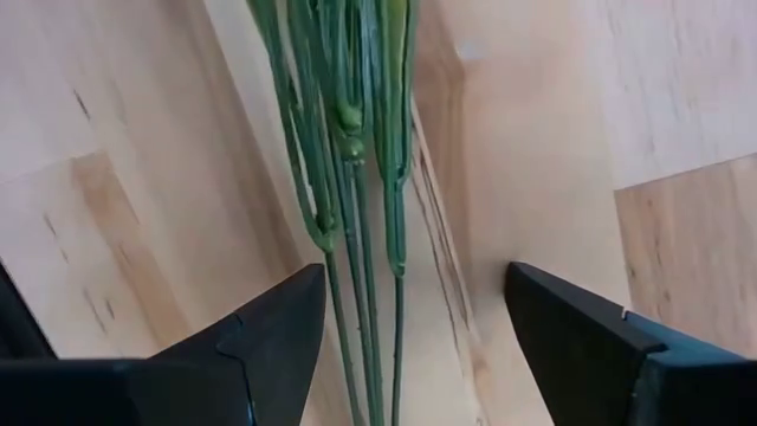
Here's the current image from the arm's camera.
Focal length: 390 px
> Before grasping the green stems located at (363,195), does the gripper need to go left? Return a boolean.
True
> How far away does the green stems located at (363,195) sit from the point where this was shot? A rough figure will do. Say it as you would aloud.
Ten centimetres.
